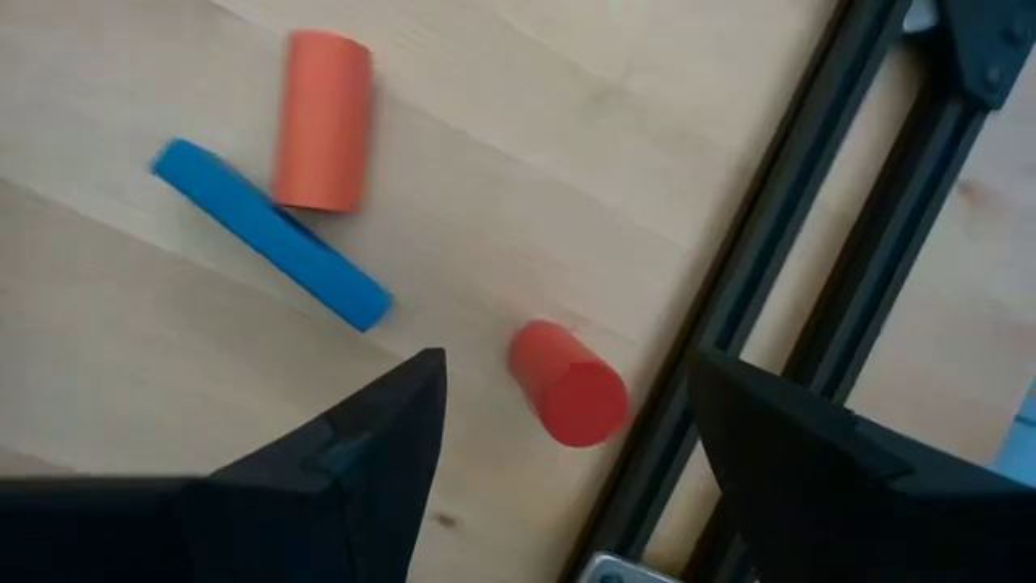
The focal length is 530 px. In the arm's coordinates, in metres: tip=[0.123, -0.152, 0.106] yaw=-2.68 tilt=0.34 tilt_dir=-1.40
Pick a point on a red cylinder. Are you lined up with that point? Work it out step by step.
Red cylinder: at (568, 384)
Going straight down, the gripper lands at: (515, 326)
Gap right in the picture ≈ 0.013 m
Gap up in the picture ≈ -0.013 m
Picture right, in the arm's axes = (cos(yaw), sin(yaw)) = (cos(-2.68), sin(-2.68)) = (-0.895, -0.445)
Picture up, in the arm's axes = (-sin(yaw), cos(yaw)) = (0.445, -0.895)
Move = gap right × picture right + gap up × picture up = 0.013 × (-0.895, -0.445) + (-0.013) × (0.445, -0.895) = (-0.017, 0.006) m
Goal = tip + move = (0.123, -0.152) + (-0.017, 0.006) = (0.106, -0.146) m
Distance to move = √((-0.017)² + 0.006²) = 0.018 m
Lined up (within 0.02 m)? 0.018 < 0.02, so yes
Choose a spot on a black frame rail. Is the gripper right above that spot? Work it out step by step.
Black frame rail: at (863, 279)
Going straight down, the gripper lands at: (515, 326)
Gap right in the picture ≈ 0.150 m
Gap up in the picture ≈ 0.021 m
Picture right, in the arm's axes = (cos(yaw), sin(yaw)) = (cos(-2.68), sin(-2.68)) = (-0.895, -0.445)
Picture up, in the arm's axes = (-sin(yaw), cos(yaw)) = (0.445, -0.895)
Move = gap right × picture right + gap up × picture up = 0.150 × (-0.895, -0.445) + 0.021 × (0.445, -0.895) = (-0.125, -0.086) m
Goal = tip + move = (0.123, -0.152) + (-0.125, -0.086) = (-0.002, -0.238) m
Distance to move = √((-0.125)² + (-0.086)²) = 0.152 m
Lined up (within 0.02 m)? 0.152 ≥ 0.02, so no
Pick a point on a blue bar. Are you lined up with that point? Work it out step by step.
Blue bar: at (271, 235)
Going straight down, the gripper lands at: (515, 326)
Gap right in the picture ≈ -0.087 m
Gap up in the picture ≈ 0.036 m
Picture right, in the arm's axes = (cos(yaw), sin(yaw)) = (cos(-2.68), sin(-2.68)) = (-0.895, -0.445)
Picture up, in the arm's axes = (-sin(yaw), cos(yaw)) = (0.445, -0.895)
Move = gap right × picture right + gap up × picture up = -0.087 × (-0.895, -0.445) + 0.036 × (0.445, -0.895) = (0.094, 0.006) m
Goal = tip + move = (0.123, -0.152) + (0.094, 0.006) = (0.217, -0.146) m
Distance to move = √(0.094² + 0.006²) = 0.094 m
Lined up (within 0.02 m)? 0.094 ≥ 0.02, so no
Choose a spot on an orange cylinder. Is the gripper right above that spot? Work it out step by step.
Orange cylinder: at (321, 120)
Going straight down, the gripper lands at: (515, 326)
Gap right in the picture ≈ -0.071 m
Gap up in the picture ≈ 0.075 m
Picture right, in the arm's axes = (cos(yaw), sin(yaw)) = (cos(-2.68), sin(-2.68)) = (-0.895, -0.445)
Picture up, in the arm's axes = (-sin(yaw), cos(yaw)) = (0.445, -0.895)
Move = gap right × picture right + gap up × picture up = -0.071 × (-0.895, -0.445) + 0.075 × (0.445, -0.895) = (0.097, -0.036) m
Goal = tip + move = (0.123, -0.152) + (0.097, -0.036) = (0.220, -0.188) m
Distance to move = √(0.097² + (-0.036)²) = 0.103 m
Lined up (within 0.02 m)? 0.103 ≥ 0.02, so no
